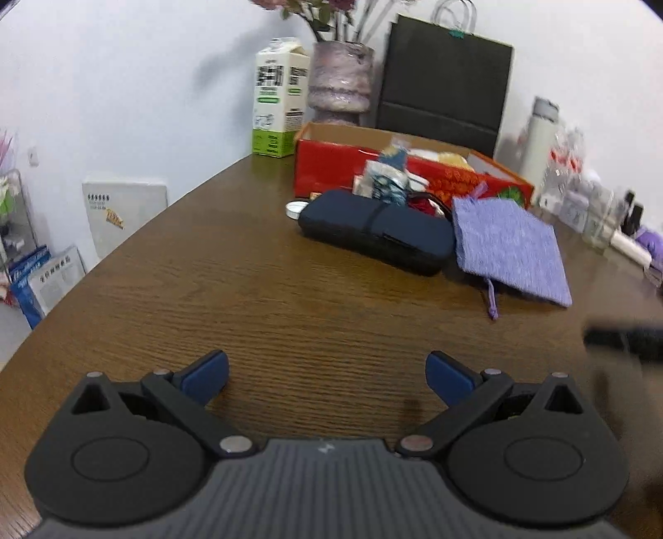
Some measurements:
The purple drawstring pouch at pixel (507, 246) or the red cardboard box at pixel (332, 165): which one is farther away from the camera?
Probably the red cardboard box.
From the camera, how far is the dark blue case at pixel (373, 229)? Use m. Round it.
The depth is 0.25m.
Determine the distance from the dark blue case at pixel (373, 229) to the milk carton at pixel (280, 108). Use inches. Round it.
Approximately 15in.
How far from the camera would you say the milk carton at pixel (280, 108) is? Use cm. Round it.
49cm or so.
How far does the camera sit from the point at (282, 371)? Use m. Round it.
The camera is 0.16m from the point at (282, 371).
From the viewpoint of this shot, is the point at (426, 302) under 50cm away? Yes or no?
Yes
